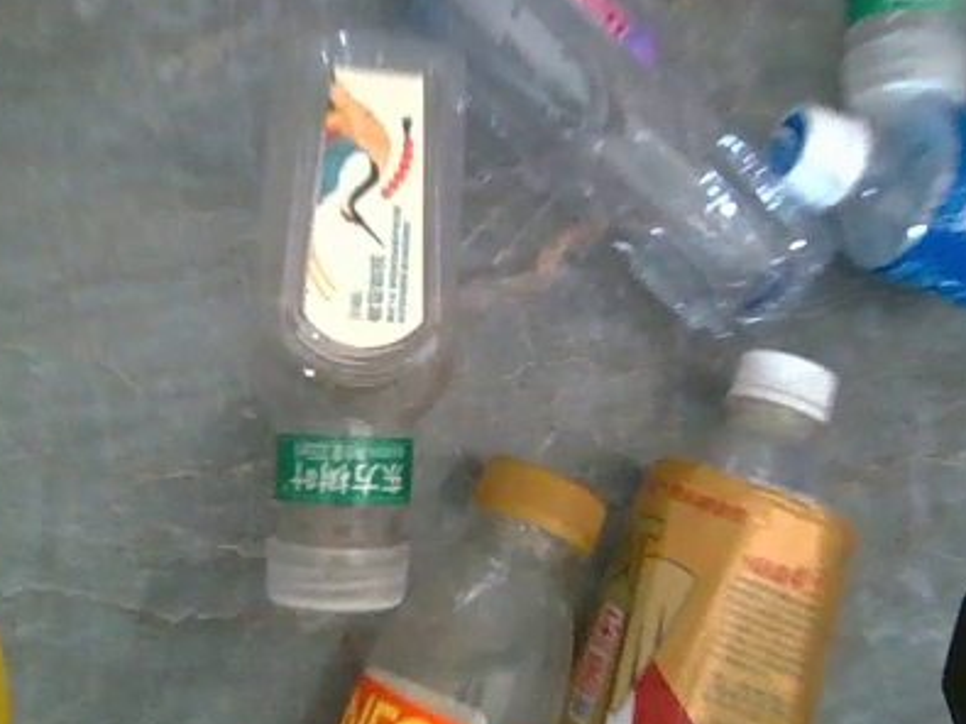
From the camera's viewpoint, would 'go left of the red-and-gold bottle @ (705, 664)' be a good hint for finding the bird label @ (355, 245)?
yes
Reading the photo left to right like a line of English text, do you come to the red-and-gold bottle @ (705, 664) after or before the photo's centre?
after
